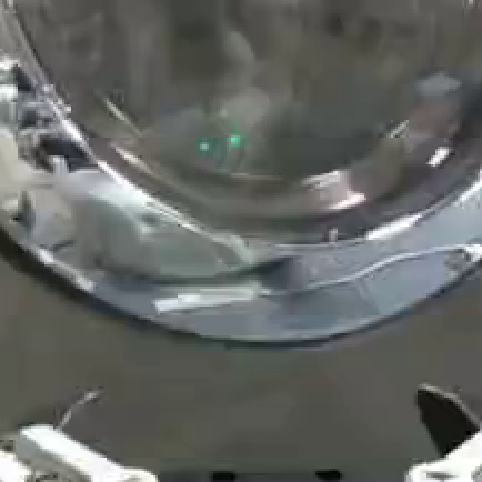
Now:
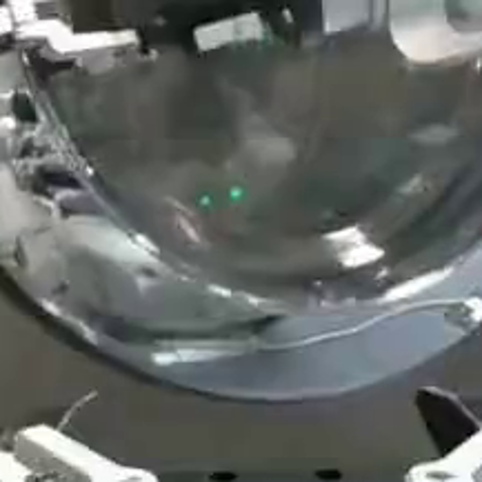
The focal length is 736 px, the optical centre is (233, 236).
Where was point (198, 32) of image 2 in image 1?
moved
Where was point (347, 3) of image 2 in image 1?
moved
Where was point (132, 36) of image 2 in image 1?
moved
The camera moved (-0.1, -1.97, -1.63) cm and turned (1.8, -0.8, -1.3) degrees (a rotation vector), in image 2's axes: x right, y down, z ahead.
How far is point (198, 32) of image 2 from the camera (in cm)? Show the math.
In image 1: it moved, so can't triangulate
Depth: about 32.9 cm
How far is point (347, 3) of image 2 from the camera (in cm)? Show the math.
In image 1: it moved, so can't triangulate
Depth: about 31.7 cm
